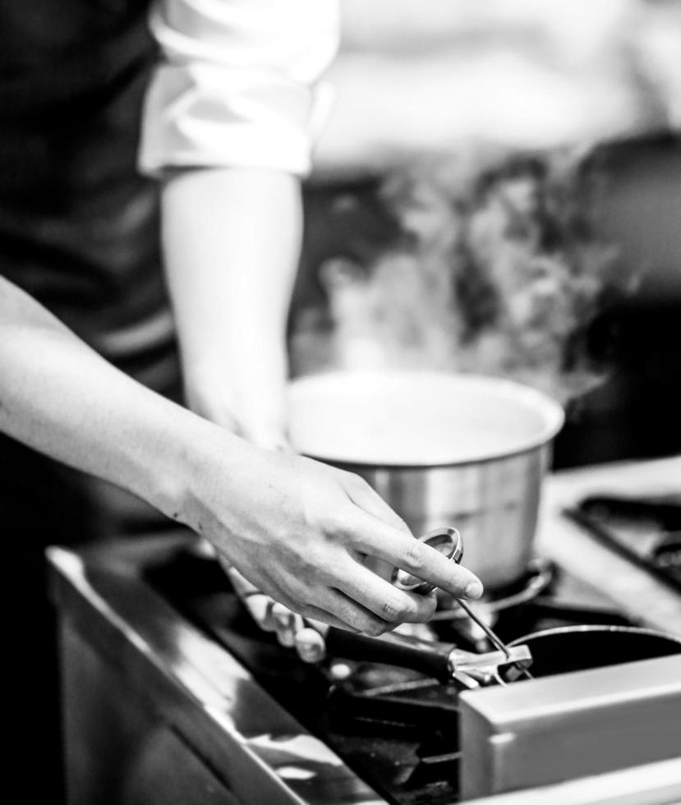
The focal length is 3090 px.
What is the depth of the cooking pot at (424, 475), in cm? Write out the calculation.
Opposite edges: (289, 424), (563, 424)
True span ≈ 20.3 cm
Apparent span = 563 - 289 = 274 px
Distance = focal length × true span / apparent span = 3090 × 20.3 / 274 = 228.9 cm
